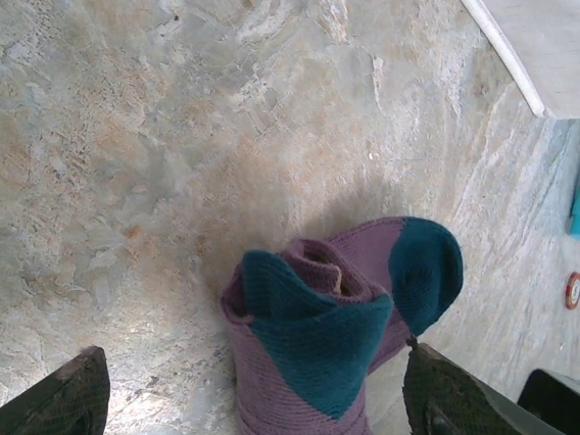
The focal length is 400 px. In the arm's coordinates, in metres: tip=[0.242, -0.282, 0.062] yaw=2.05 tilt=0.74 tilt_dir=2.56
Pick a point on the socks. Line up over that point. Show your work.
Socks: pixel (306, 364)
Spot straight below the gripper: (157, 308)
Gap right in the image ≈ 0.027 m
Gap up in the image ≈ -0.012 m
Image right, in the arm's axes = (cos(yaw), sin(yaw)) = (cos(2.05), sin(2.05)) = (-0.461, 0.887)
Image up, in the arm's axes = (-sin(yaw), cos(yaw)) = (-0.887, -0.461)
Move = gap right · image right + gap up · image up = 0.027 · (-0.461, 0.887) + (-0.012) · (-0.887, -0.461) = (-0.002, 0.029) m
Target = tip + move = (0.242, -0.282) + (-0.002, 0.029) = (0.240, -0.253) m
Distance to move = √((-0.002)² + 0.029²) = 0.029 m
Lined up to begin with (within 0.02 m)? 0.029 ≥ 0.02, so no
